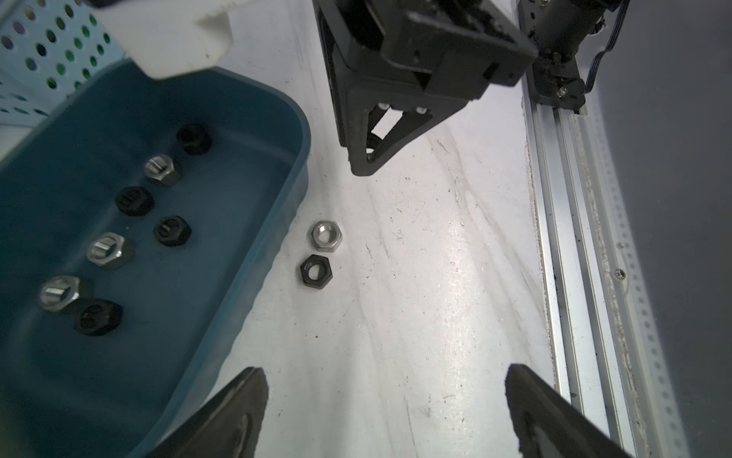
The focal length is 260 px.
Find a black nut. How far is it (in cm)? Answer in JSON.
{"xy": [316, 260], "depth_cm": 20.6}
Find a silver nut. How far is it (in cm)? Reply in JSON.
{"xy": [110, 250], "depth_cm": 18.9}
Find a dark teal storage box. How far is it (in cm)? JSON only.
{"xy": [95, 396], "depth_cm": 16.6}
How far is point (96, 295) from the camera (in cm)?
18.5
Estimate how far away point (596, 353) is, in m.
0.228
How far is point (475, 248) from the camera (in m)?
0.244
